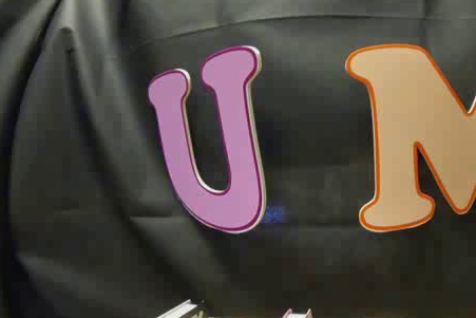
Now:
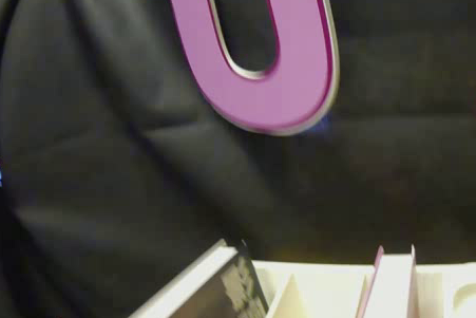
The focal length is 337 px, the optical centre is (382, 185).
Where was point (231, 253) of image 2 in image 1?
[193, 306]
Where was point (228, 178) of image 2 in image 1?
[191, 258]
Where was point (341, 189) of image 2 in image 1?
[271, 273]
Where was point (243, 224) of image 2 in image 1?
[199, 292]
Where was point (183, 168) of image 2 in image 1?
[157, 247]
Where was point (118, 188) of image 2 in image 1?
[106, 255]
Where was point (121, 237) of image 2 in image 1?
[104, 292]
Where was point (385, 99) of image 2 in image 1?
[300, 212]
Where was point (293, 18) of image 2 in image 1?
[238, 159]
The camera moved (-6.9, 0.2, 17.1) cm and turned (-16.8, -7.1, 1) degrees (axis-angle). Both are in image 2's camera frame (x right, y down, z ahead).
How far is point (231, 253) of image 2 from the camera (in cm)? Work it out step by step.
In image 1: (193, 306)
Lens distortion: too large to triangulate
Depth by eye ≈ 29.6 cm
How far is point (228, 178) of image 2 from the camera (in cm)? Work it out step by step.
In image 1: (191, 258)
Lens distortion: too large to triangulate
Depth by eye ≈ 44.2 cm
